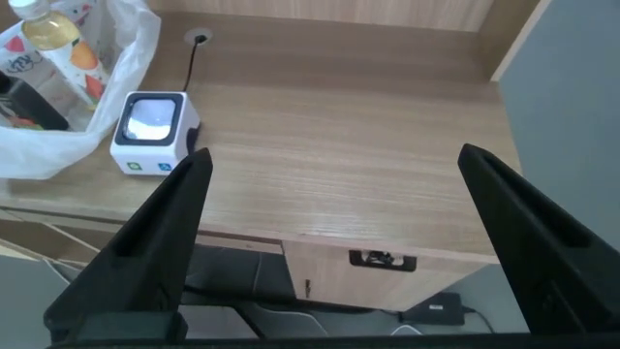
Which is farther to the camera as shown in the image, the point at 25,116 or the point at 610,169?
the point at 610,169

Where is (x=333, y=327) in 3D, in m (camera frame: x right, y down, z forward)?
(0.080, 0.498, 1.009)

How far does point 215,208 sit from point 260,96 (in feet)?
0.74

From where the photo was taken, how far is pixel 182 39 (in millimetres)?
653

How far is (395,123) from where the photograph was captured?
0.53m

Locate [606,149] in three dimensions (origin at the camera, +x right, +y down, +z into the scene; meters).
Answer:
(1.369, -0.103, 1.432)

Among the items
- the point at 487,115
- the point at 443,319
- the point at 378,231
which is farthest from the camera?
the point at 443,319

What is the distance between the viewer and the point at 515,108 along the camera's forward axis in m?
1.56

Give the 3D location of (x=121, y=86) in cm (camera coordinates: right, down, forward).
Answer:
(-28.1, -12.9, 47.0)

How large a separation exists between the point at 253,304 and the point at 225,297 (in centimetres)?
9.9

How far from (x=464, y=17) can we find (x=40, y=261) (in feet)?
4.99

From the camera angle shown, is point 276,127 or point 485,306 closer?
point 276,127

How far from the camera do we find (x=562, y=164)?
4.516 feet

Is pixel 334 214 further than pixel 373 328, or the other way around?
pixel 373 328

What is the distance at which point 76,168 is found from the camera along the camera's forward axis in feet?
1.56

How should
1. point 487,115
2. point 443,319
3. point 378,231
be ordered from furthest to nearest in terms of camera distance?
1. point 443,319
2. point 487,115
3. point 378,231

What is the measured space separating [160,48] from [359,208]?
51.3cm

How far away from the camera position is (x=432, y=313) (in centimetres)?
100.1

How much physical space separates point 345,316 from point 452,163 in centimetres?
73.1

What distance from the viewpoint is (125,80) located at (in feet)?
1.56

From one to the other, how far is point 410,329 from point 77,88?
1.07 m

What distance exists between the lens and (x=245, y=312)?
3.366 feet

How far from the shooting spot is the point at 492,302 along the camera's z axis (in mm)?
1061
